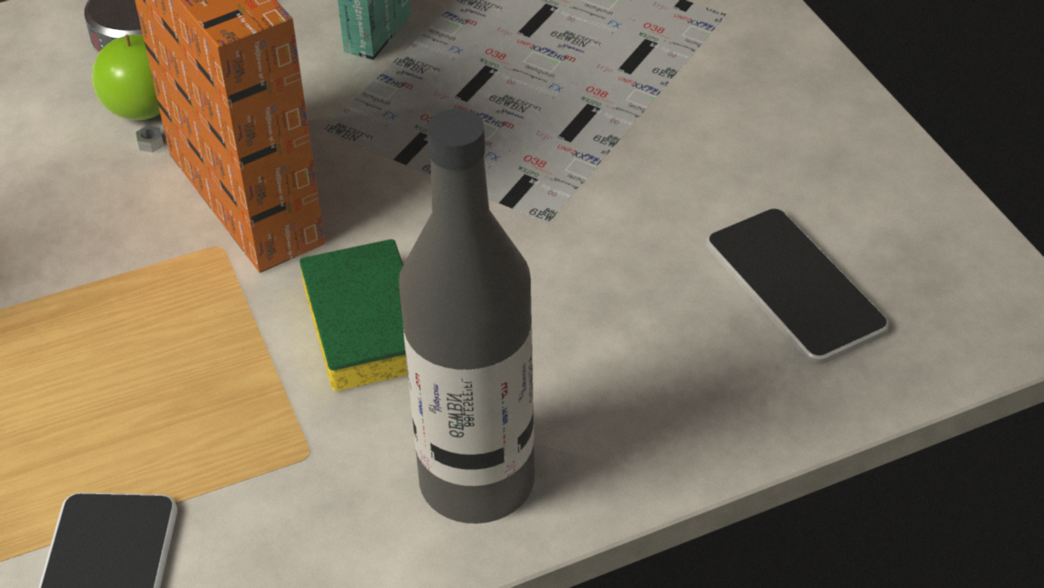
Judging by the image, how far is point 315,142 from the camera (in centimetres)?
134.2

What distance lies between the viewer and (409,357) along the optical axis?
1.003 metres

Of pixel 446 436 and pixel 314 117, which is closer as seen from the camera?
pixel 446 436

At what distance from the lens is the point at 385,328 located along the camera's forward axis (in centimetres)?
116.5

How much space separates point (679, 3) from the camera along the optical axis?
145.8 cm

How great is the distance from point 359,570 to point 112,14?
58.0cm

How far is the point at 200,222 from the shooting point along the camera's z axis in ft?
4.204

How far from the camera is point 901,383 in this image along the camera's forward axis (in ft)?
3.807

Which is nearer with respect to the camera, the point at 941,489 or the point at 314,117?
the point at 314,117

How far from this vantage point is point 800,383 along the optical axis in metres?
1.162

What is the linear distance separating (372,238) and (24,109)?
330 mm

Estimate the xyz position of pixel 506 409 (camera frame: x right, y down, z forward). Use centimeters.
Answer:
(-0.9, 6.9, 101.4)

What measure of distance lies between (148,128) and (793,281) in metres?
0.520

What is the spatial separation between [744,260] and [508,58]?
302 millimetres

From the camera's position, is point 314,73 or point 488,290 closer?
point 488,290

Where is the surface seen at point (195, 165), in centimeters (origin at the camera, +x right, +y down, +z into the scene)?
(-24.6, -9.7, 127.6)

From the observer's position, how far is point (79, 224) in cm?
128.2
